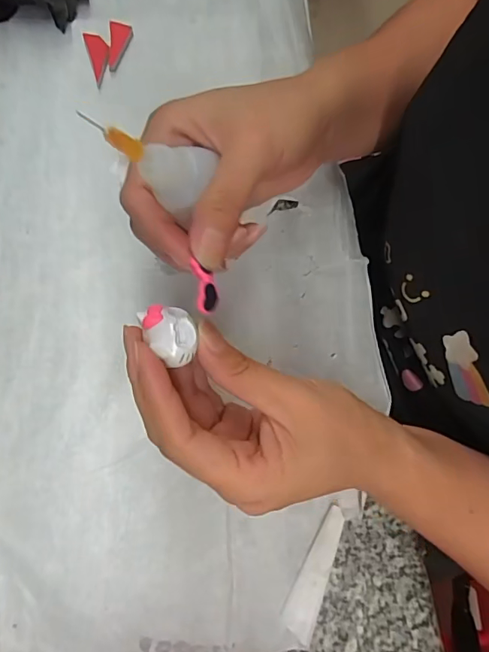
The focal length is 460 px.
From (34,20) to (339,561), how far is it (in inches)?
15.71

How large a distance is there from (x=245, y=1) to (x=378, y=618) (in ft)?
1.294

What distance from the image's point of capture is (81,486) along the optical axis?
10.16 inches

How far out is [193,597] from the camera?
9.69 inches

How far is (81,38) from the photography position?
301mm

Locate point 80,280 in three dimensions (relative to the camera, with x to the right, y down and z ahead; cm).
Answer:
(-10.2, -2.8, 27.6)

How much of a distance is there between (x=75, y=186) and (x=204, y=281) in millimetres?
167

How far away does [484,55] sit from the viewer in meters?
0.206

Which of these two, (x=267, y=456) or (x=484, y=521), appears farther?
(x=484, y=521)

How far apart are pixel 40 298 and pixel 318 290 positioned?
0.171 metres

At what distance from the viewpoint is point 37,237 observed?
0.279m

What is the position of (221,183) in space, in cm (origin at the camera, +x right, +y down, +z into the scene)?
(-1.0, -5.6, 17.7)

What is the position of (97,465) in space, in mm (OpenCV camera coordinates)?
(-85, 80, 260)

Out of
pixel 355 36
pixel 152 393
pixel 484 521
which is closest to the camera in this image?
pixel 152 393

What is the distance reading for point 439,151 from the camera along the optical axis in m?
0.238

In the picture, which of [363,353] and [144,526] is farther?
[363,353]

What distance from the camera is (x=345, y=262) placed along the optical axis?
0.956 feet

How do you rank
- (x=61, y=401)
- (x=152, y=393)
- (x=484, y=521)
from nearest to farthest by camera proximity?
1. (x=152, y=393)
2. (x=484, y=521)
3. (x=61, y=401)

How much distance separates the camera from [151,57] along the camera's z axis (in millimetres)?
303

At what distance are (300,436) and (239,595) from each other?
0.399 ft

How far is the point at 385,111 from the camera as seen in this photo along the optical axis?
0.251m

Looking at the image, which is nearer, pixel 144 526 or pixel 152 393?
pixel 152 393

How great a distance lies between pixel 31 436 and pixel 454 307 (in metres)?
0.246
